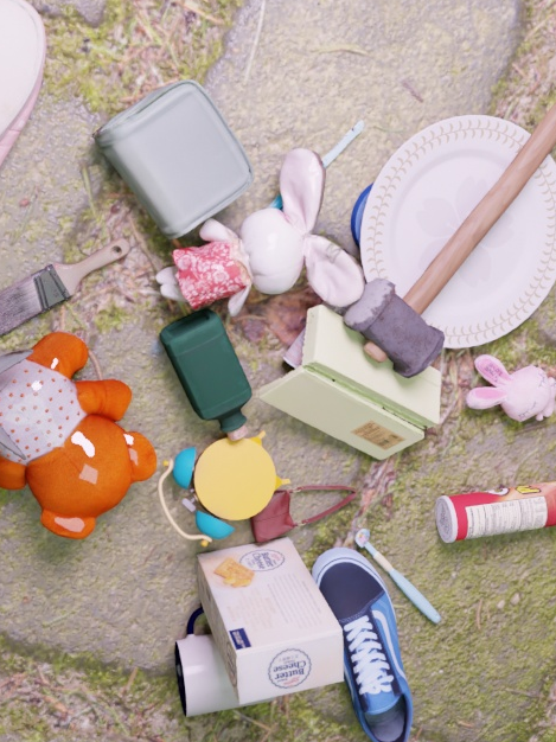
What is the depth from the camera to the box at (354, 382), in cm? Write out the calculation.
Opposite edges: (301, 345), (437, 423)
Actual size across the view ~ 16.1 cm
Apparent size = sqrt((437 - 301)**2 + (423 - 345)**2) = 157 px
Focal length ~ 1090 px
Distance from the camera = focal length * actual size / apparent size = 1090 * 16.1 / 157 = 111.8 cm
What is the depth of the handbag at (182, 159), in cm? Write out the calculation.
Opposite edges: (137, 101), (215, 214)
Actual size across the view ~ 12.9 cm
Apparent size = sqrt((215 - 137)**2 + (214 - 101)**2) = 137 px
Distance from the camera = focal length * actual size / apparent size = 1090 * 12.9 / 137 = 102.6 cm
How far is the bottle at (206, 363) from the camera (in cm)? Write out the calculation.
Opposite edges: (185, 316), (238, 430)
Actual size across the view ~ 12.6 cm
Apparent size = sqrt((238 - 185)**2 + (430 - 316)**2) = 126 px
Distance from the camera = focal length * actual size / apparent size = 1090 * 12.6 / 126 = 109.0 cm
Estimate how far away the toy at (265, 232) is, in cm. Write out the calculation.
Opposite edges: (155, 278), (364, 278)
Actual size across the view ~ 20.2 cm
Apparent size = 364 - 155 = 209 px
Distance from the camera = focal length * actual size / apparent size = 1090 * 20.2 / 209 = 105.3 cm
